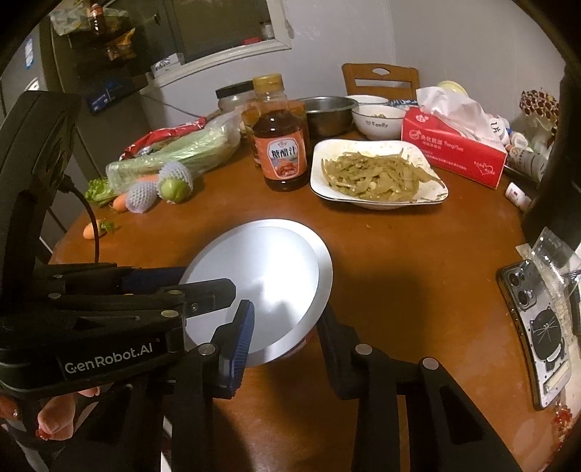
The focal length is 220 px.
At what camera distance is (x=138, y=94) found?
90.0cm

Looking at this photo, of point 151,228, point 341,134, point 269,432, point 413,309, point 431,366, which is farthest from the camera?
point 341,134

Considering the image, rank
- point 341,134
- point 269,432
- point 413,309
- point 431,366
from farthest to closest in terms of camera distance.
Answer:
point 341,134
point 413,309
point 269,432
point 431,366

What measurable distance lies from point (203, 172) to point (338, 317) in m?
0.351

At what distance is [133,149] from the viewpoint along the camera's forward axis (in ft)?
1.203

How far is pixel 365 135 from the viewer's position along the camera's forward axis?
1.207ft

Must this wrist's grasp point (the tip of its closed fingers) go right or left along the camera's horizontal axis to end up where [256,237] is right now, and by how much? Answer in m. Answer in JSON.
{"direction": "left", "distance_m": 0.024}

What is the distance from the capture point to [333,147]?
308mm

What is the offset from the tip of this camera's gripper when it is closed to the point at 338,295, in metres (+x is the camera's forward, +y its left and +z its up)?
(0.054, -0.042, -0.003)

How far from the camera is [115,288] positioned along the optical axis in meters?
0.118

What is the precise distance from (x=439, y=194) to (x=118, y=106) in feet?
4.560

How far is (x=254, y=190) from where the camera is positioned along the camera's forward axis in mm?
312

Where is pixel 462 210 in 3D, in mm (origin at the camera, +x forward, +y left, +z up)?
(220, -226, 49)

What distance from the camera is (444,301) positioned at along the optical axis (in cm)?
15.6

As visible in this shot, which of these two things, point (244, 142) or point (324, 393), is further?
point (244, 142)

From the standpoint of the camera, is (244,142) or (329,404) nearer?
(329,404)

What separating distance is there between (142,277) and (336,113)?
39.7 centimetres

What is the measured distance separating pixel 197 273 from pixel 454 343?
0.209m

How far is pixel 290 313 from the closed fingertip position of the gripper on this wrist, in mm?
22

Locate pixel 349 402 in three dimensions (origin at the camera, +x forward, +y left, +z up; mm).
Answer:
(124, -44, -107)

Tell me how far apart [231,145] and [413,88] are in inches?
42.47

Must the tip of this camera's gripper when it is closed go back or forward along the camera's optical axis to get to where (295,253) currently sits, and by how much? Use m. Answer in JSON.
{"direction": "forward", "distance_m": 0.029}

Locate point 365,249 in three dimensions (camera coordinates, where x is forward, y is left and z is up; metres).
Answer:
(0.209, -0.077, -0.002)

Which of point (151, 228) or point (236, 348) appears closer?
point (236, 348)

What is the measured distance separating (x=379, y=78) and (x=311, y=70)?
0.393 metres

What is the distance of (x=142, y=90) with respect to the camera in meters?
0.895

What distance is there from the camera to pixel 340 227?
23.5cm
